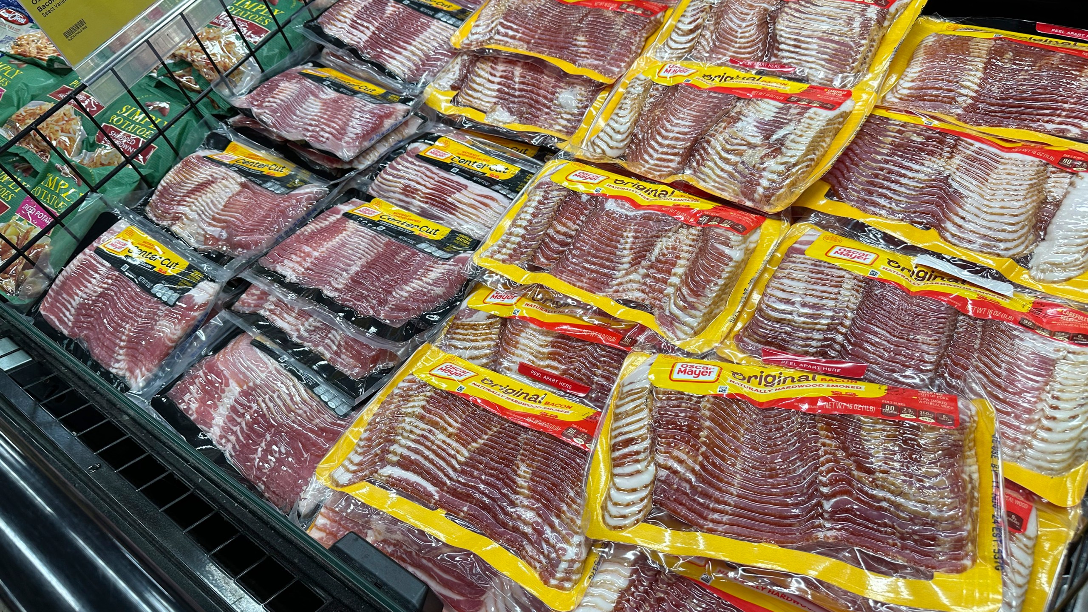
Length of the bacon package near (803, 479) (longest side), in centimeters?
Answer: 30.0 cm or so.
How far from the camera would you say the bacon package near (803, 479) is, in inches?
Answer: Around 23.8 in.
